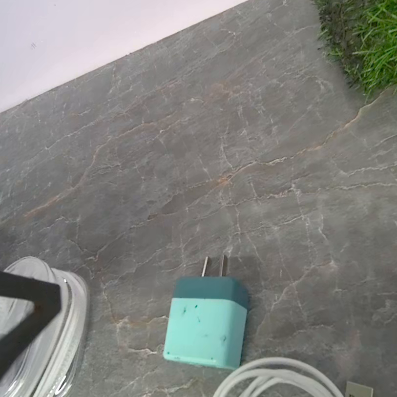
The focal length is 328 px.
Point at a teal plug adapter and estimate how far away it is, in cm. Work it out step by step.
Position in the image: (205, 326)
Endpoints: (170, 310), (246, 321)
Size in the image = √((246 − 170)² + (321 − 310)²) = 77 px
Physical size ≈ 4.5 cm
Depth = focal length × physical size / size in the image = 328 × 4.5 / 77 = 19.2 cm
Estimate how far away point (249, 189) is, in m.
0.239
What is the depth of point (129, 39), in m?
0.409
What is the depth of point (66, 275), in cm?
25.8
